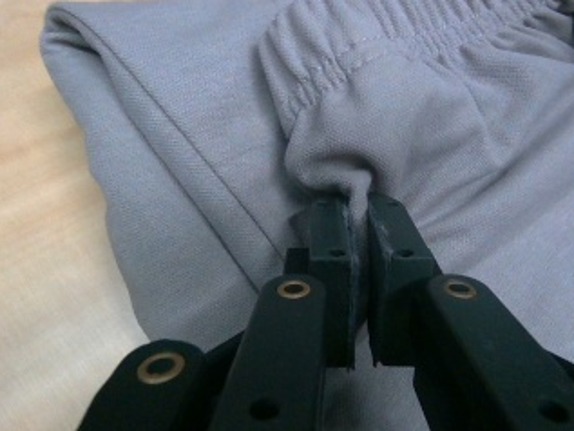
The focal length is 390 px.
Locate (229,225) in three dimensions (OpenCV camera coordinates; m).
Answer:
(-0.014, 0.002, 0.098)

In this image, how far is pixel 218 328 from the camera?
93mm

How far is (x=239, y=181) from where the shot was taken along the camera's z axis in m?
0.101

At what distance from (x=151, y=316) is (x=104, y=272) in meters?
0.043

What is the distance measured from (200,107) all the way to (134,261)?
0.143ft

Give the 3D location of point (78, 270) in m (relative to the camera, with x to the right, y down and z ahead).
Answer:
(-0.066, 0.018, 0.129)

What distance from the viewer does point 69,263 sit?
0.131 m

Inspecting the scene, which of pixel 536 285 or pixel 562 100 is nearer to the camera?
pixel 536 285

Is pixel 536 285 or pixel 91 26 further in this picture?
pixel 91 26

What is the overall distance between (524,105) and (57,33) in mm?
145

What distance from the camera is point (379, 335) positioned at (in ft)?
0.252

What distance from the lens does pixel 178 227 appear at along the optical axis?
0.099m

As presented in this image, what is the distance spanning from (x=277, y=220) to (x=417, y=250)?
0.038 m

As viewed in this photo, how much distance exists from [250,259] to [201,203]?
19 millimetres

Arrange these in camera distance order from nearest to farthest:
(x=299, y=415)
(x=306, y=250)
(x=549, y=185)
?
1. (x=299, y=415)
2. (x=306, y=250)
3. (x=549, y=185)

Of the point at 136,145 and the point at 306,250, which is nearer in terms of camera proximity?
the point at 306,250

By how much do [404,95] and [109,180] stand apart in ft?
0.258

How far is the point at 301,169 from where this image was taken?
3.90 inches

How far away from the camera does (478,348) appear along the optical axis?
0.177 feet

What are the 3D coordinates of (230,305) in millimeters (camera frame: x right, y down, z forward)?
(-13, 21, 94)

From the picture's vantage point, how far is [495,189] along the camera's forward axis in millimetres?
106

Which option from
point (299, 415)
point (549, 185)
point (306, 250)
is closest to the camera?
point (299, 415)

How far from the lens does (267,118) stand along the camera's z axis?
113 mm
